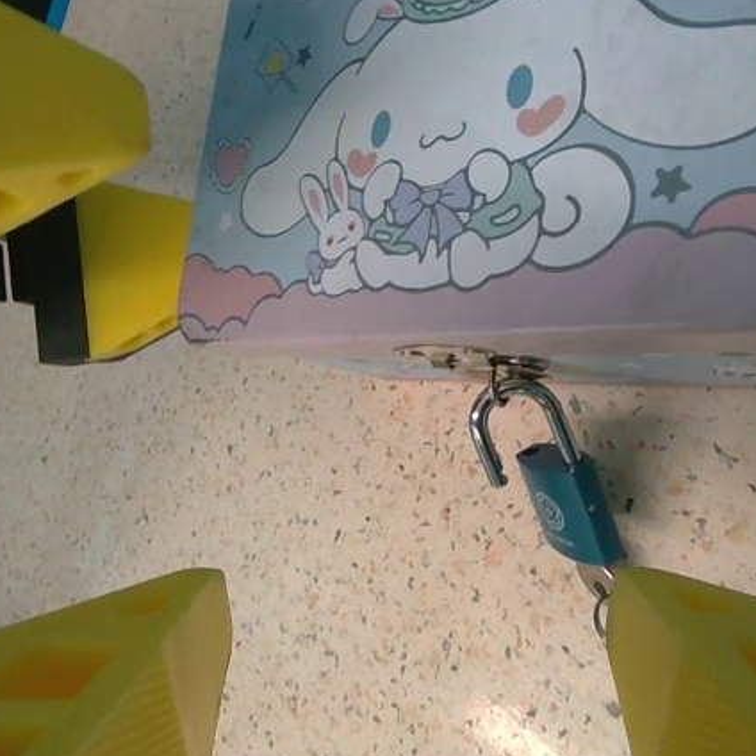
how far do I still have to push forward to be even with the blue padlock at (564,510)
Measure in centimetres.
5.8 centimetres

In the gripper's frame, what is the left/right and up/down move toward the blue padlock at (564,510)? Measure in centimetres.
Right 3.4 centimetres; down 3.2 centimetres

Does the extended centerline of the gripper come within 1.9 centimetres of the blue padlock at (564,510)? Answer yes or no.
No

